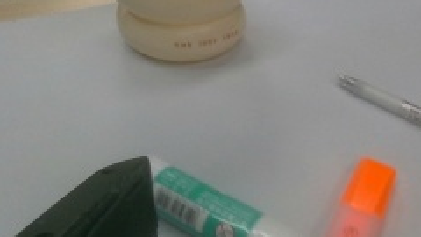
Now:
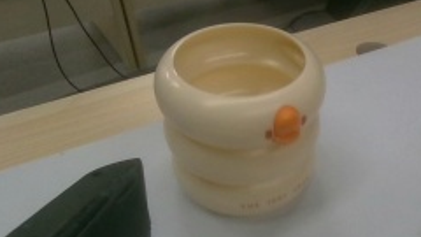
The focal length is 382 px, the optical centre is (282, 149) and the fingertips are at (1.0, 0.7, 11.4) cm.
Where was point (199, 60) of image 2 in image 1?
out of view
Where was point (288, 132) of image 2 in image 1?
out of view
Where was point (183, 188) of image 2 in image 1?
[125, 40]
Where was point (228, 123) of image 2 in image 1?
out of view
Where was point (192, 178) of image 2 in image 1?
[128, 17]
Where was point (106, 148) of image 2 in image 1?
[57, 21]
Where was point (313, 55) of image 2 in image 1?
out of view
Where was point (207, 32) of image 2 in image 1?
out of view
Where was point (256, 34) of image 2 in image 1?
out of view
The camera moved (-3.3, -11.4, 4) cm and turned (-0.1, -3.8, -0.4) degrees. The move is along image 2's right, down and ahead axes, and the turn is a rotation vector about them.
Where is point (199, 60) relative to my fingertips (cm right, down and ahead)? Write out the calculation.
Match in image 1: out of view, so can't triangulate
Depth ~ 24.9 cm
Right of the camera = (x - centre x) * depth / focal length = (199 - 282) * 24.9 / 382 = -5.4 cm
Down from the camera = (y - centre y) * depth / focal length = (60 - 149) * 24.9 / 382 = -5.8 cm
Offset = (right, down, depth) - fingertips = (-5.4, -5.8, 24.9) - (1.0, 0.7, 11.4) = (-6.4, -6.5, 13.5) cm
Would closing now pinch that exact spot? no
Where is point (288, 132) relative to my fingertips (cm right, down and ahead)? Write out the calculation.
Match in image 1: out of view, so can't triangulate
Depth ~ 20.7 cm
Right of the camera = (x - centre x) * depth / focal length = (288 - 282) * 20.7 / 382 = 0.3 cm
Down from the camera = (y - centre y) * depth / focal length = (132 - 149) * 20.7 / 382 = -0.9 cm
Offset = (right, down, depth) - fingertips = (0.3, -0.9, 20.7) - (1.0, 0.7, 11.4) = (-0.7, -1.6, 9.3) cm
Would closing now pinch that exact spot? no
